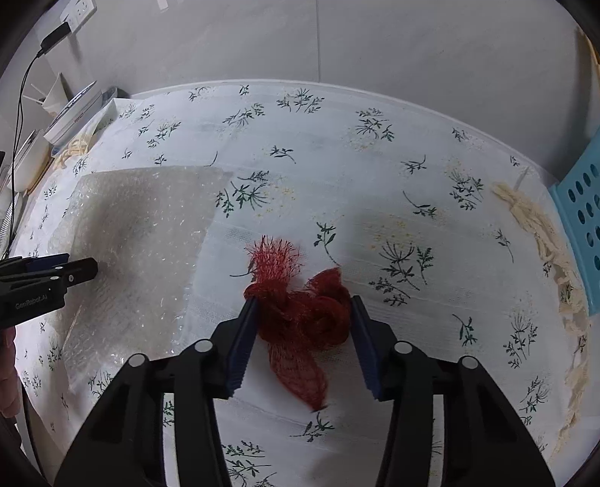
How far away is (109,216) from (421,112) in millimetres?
335

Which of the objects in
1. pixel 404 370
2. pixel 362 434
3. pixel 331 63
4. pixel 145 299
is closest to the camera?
pixel 404 370

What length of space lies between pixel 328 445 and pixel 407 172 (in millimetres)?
194

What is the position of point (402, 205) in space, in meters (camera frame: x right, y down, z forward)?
(0.071, -0.027, 0.151)

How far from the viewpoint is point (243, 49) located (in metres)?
0.203

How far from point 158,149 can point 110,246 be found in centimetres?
11.6

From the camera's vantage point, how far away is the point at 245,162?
179mm

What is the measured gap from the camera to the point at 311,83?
0.226 m

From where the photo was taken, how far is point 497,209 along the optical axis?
0.143m

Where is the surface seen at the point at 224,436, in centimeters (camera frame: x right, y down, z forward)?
(-4.5, 11.3, 9.8)

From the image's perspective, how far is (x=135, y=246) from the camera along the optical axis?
155mm

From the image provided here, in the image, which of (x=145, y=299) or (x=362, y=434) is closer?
(x=362, y=434)

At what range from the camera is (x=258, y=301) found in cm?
11.0

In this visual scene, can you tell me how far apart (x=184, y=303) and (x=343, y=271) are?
0.103 meters

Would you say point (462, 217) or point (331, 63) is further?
point (331, 63)

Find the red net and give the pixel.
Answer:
(300, 309)

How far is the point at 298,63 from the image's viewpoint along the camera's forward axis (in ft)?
0.679

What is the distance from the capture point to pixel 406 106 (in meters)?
0.197
